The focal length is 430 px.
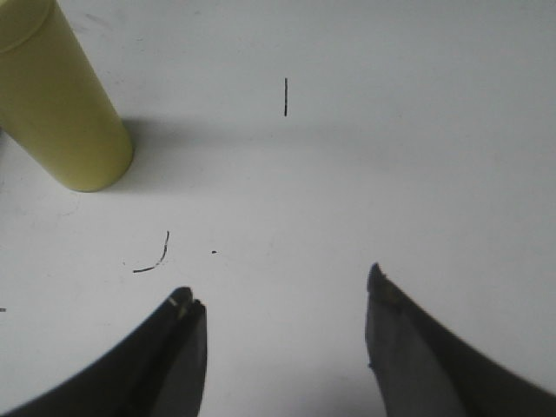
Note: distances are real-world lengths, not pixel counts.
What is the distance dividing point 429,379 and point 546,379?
0.892ft

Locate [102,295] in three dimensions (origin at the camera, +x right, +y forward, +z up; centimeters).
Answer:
(-11.8, 29.4, -6.6)

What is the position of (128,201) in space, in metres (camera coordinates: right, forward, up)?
(-0.111, 0.323, -0.002)

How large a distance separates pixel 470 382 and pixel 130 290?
0.265m

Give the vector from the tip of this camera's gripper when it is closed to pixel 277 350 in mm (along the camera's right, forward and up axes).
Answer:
(-2, 167, -69)

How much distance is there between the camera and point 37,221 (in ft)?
1.029

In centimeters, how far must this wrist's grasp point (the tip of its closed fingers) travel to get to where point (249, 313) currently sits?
18.4

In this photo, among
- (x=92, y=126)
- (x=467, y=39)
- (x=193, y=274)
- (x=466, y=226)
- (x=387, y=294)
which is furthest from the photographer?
(x=467, y=39)

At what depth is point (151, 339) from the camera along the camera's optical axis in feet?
0.277

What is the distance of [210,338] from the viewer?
0.936 ft

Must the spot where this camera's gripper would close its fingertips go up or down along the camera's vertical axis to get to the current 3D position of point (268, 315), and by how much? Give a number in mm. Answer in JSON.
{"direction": "down", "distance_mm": 48}

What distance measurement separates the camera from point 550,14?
416 millimetres

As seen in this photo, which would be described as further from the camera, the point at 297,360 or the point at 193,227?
the point at 193,227

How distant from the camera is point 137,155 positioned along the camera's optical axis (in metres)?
0.338

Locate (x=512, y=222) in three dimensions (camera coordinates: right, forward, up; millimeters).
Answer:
(178, 325, -18)

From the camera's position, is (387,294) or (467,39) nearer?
(387,294)

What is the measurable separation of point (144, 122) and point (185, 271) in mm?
130

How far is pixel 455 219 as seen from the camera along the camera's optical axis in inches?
12.80

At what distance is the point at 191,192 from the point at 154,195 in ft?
0.092

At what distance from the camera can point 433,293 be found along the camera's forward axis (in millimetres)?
302

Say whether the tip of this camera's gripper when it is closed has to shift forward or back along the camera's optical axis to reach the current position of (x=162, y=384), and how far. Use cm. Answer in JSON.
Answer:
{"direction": "back", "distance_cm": 3.6}

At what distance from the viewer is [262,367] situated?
27.9 centimetres

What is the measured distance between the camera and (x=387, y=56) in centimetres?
38.7

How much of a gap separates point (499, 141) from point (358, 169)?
0.399 feet

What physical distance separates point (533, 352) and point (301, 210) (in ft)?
0.598

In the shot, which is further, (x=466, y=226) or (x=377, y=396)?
(x=466, y=226)

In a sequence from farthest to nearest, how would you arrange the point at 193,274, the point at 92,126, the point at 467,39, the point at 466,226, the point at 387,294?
the point at 467,39
the point at 466,226
the point at 193,274
the point at 92,126
the point at 387,294
